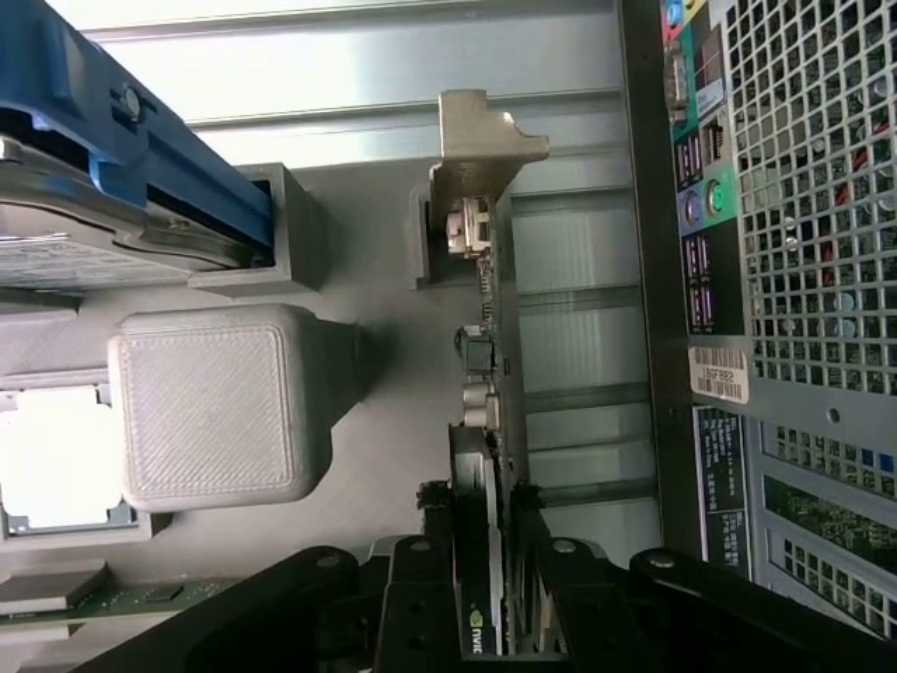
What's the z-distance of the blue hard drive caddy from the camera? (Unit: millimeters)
Approx. 72 mm.
